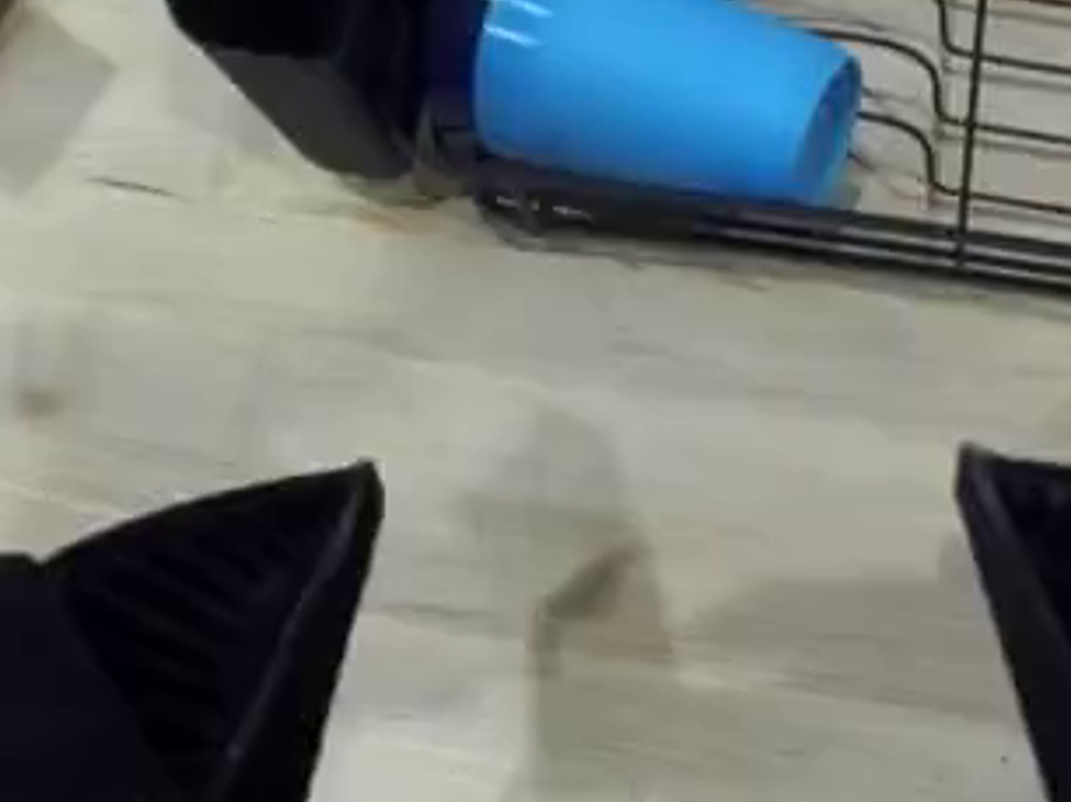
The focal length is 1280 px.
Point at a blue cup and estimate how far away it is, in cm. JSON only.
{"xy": [624, 78], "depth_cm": 37.6}
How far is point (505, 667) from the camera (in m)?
0.438
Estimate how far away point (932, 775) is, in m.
0.432
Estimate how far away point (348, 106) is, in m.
0.371
